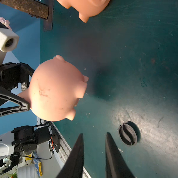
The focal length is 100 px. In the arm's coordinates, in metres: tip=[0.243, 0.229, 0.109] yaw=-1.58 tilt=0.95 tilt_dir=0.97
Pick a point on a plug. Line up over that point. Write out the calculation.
Plug: at (128, 133)
Spot straight below the gripper: (140, 117)
Error right in the picture ≈ -0.020 m
Error up in the picture ≈ -0.031 m
Picture right, in the arm's axes = (cos(yaw), sin(yaw)) = (cos(-1.58), sin(-1.58)) = (-0.009, -1.000)
Picture up, in the arm's axes = (-sin(yaw), cos(yaw)) = (1.000, -0.009)
Move = error right × picture right + error up × picture up = -0.020 × (-0.009, -1.000) + (-0.031) × (1.000, -0.009) = (-0.031, 0.020) m
New position = tip + move = (0.243, 0.229) + (-0.031, 0.020) = (0.212, 0.249) m
Length of the move = √((-0.031)² + 0.020²) = 0.037 m
Lined up before moving (within 0.02 m)? 0.037 ≥ 0.02, so no
